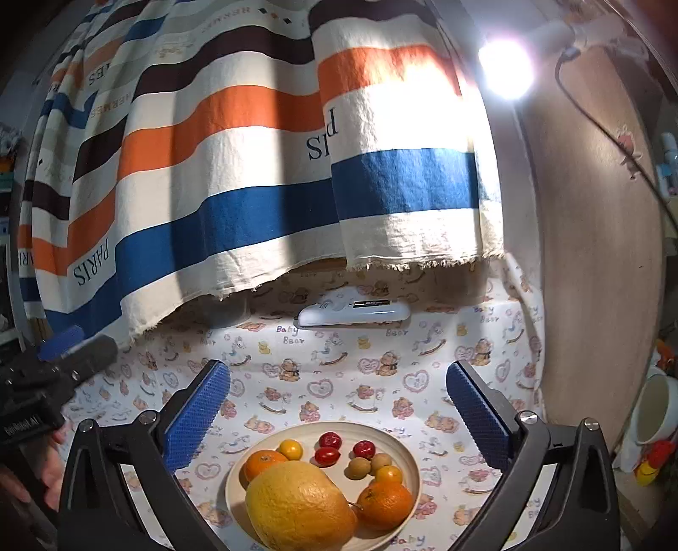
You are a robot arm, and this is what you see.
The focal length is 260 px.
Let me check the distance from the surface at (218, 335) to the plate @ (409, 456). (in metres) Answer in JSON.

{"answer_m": 0.289}

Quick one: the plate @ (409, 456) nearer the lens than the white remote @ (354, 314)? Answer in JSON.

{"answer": true}

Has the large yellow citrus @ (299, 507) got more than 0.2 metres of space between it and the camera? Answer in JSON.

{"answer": false}

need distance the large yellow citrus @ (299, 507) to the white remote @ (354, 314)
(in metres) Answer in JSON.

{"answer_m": 0.221}

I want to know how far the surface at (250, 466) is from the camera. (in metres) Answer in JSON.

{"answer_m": 0.203}

